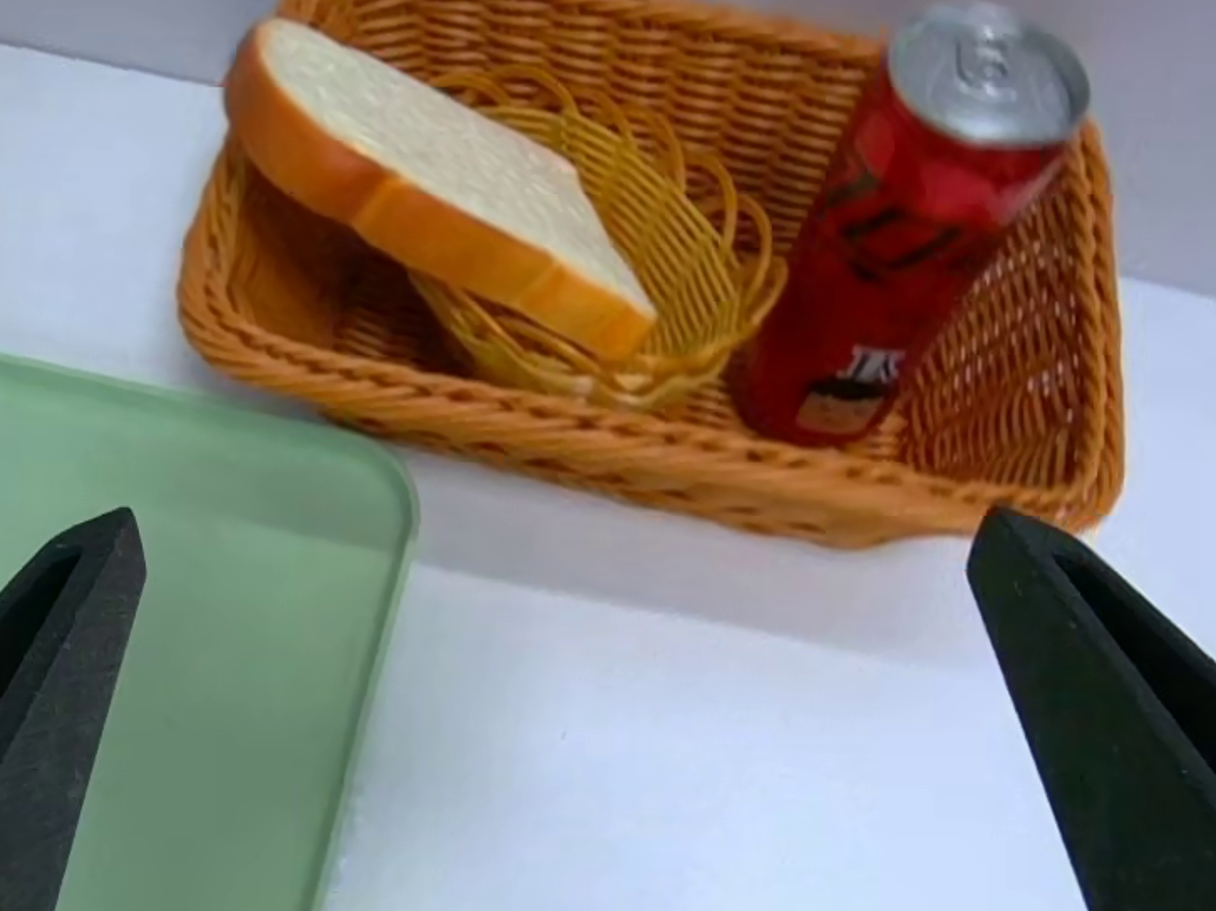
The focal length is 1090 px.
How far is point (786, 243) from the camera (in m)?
0.44
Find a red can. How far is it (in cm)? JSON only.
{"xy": [967, 116], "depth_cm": 28.1}
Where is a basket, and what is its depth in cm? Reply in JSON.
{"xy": [305, 312], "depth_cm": 39.5}
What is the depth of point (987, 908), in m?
0.36
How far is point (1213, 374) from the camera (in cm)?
46.1
